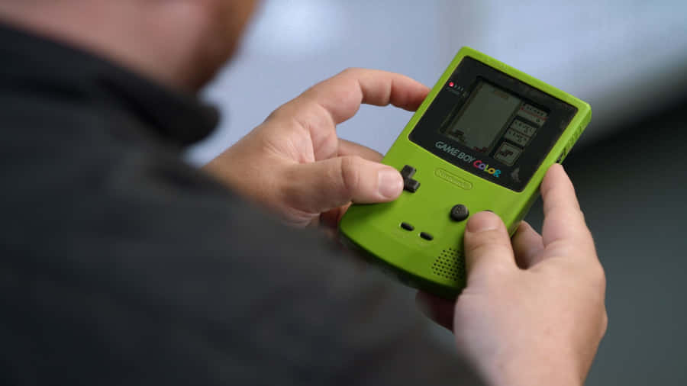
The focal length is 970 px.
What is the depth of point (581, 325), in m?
0.445
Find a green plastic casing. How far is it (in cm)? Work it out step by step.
Position in the image: (443, 196)
Endpoints: (381, 265), (557, 88)
Size in pixels = √((557 − 381)² + (265 − 88)²) = 250 px
Real size ≈ 13.3 cm
Depth = focal length × real size / size in pixels = 970 × 13.3 / 250 = 51.6 cm
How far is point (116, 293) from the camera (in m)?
0.314
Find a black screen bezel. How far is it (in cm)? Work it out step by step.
Position in the image: (463, 94)
Endpoints: (427, 110), (559, 136)
Size in pixels = √((559 − 427)² + (136 − 110)²) = 135 px
Real size ≈ 7.6 cm
Depth = focal length × real size / size in pixels = 970 × 7.6 / 135 = 54.6 cm
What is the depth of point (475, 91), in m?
0.550
